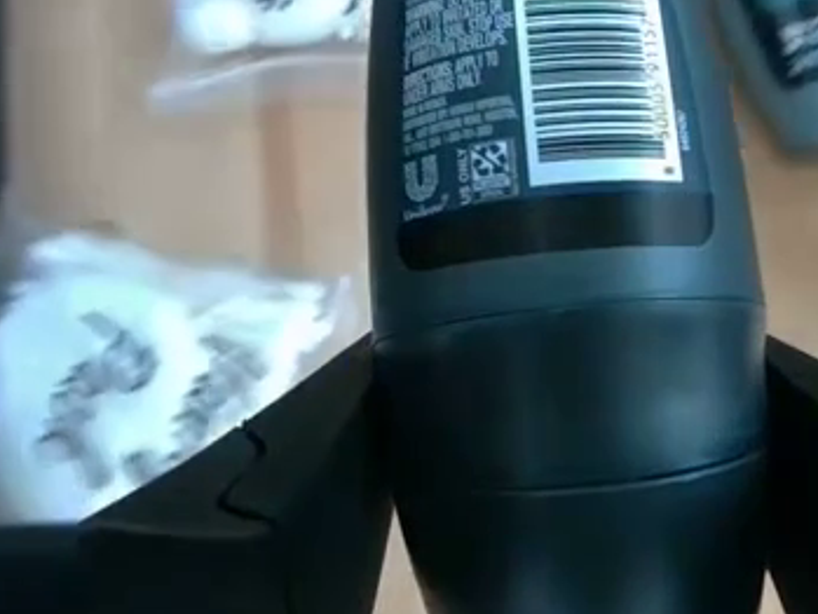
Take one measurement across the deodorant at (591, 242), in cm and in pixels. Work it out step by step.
Actual span: about 4.2 cm
Edge pixels: (372, 247), (754, 239)
Span in pixels = sqrt((754 - 372)^2 + (247 - 239)^2) = 382 px
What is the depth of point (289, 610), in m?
0.062
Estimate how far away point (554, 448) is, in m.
0.073
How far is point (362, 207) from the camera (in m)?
0.222
